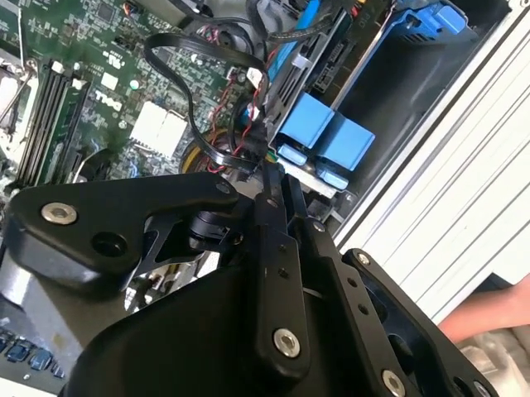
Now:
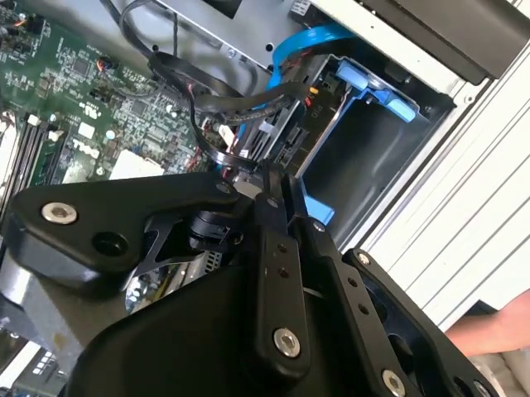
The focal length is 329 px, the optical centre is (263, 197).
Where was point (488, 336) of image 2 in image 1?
[503, 310]
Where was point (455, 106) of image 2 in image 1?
[509, 10]
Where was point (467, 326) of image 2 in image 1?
[479, 301]
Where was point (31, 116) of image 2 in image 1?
[55, 62]
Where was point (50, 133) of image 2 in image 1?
[74, 81]
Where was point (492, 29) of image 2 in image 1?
out of view
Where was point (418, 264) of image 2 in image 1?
[440, 226]
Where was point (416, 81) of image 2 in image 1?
out of view
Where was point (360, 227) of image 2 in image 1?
[402, 150]
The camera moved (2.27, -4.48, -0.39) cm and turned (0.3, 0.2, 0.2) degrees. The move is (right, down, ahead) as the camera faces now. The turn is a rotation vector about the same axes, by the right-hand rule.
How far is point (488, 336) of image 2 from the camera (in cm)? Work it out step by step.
Match in image 1: (503, 310)
Lens distortion: small
Corrected for the turn = (503, 310) rotated by (-0.3, -0.2, -0.2) degrees = (502, 311)
Parallax in y = 311 - 336 = -25 px
Pixels from centre = 311 - 197 = 114 px
Depth = (focal length * move down - pixels from centre * move ahead) / parallax = (329 * (-4.48) - 114 * (-0.39)) / (-25) = (-1473.92 - (-44.46)) / (-25) = -1429.46 / (-25) = 57.2 cm
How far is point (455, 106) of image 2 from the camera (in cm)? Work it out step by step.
Match in image 1: (509, 10)
Lens distortion: small
Corrected for the turn = (509, 10) rotated by (-0.3, -0.2, -0.2) degrees = (506, 12)
Parallax in y = 12 - 106 = -94 px
Pixels from centre = 12 - 197 = -185 px
Depth = (focal length * move down - pixels from centre * move ahead) / parallax = (329 * (-4.48) - (-185) * (-0.39)) / (-94) = (-1473.92 - 72.15) / (-94) = -1546.07 / (-94) = 16.4 cm
